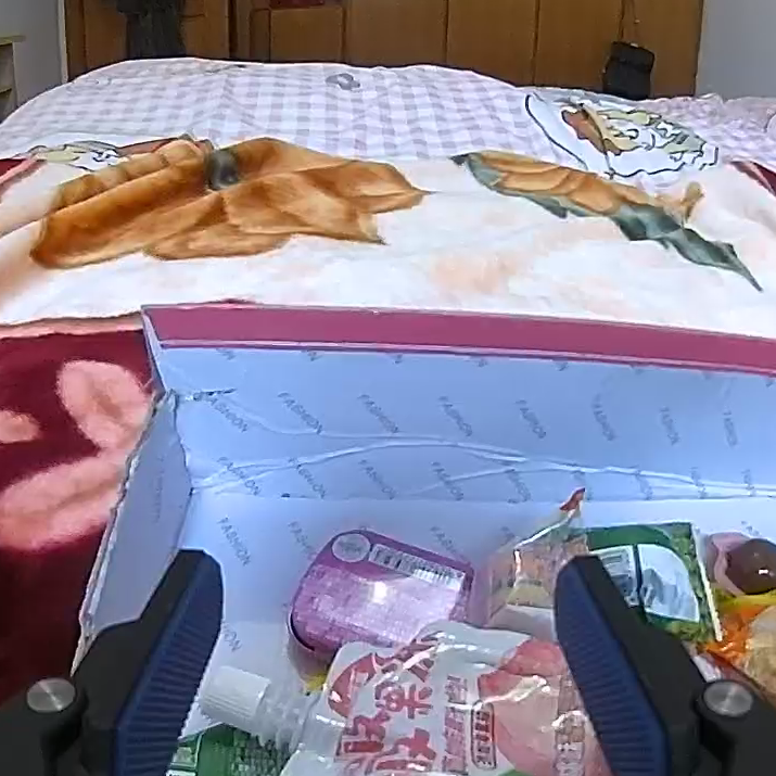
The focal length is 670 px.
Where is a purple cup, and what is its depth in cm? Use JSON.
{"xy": [380, 601], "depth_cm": 20.0}
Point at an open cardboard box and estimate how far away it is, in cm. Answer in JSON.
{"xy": [521, 455], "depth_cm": 24.4}
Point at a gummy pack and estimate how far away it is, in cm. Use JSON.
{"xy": [526, 574], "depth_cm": 18.6}
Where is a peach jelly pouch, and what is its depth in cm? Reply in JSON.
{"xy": [467, 748], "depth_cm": 13.4}
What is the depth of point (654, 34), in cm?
251.7
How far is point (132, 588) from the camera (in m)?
0.19
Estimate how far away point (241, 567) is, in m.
0.23
